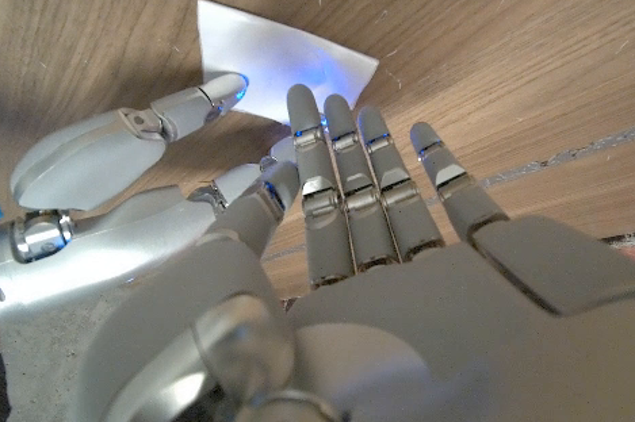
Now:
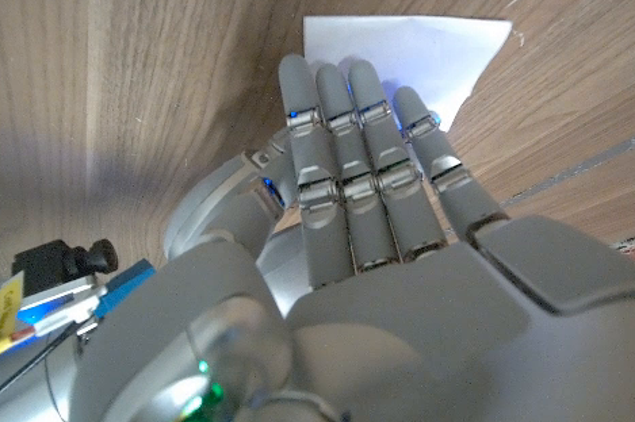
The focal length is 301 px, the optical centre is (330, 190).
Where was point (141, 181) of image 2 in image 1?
[42, 126]
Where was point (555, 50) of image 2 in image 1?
[425, 99]
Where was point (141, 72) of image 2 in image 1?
[50, 22]
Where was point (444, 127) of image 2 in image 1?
hidden
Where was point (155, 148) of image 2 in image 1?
[60, 96]
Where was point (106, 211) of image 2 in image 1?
out of view
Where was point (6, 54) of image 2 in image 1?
out of view
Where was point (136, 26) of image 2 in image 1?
out of view
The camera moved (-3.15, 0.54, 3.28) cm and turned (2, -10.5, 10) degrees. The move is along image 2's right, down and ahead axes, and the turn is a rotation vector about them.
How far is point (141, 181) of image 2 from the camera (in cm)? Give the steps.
In image 1: (42, 126)
Lens distortion: small
Without the rotation = (42, 126) rotated by (-2, 10.5, -10) degrees = (129, 184)
Shift in x = 129 - 141 = -12 px
Pixels from centre = 129 - 330 = -201 px
Depth = (focal length * move right - pixels from centre * move ahead) / shift = (301 * (-3.15) - (-201) * 3.28) / (-12) = (-948.15 - (-659.28)) / (-12) = -288.87 / (-12) = 24.1 cm
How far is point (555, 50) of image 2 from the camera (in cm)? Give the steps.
In image 1: (425, 99)
Lens distortion: small, but non-square pixels can throw off triangulation
Depth by eye: about 16.8 cm
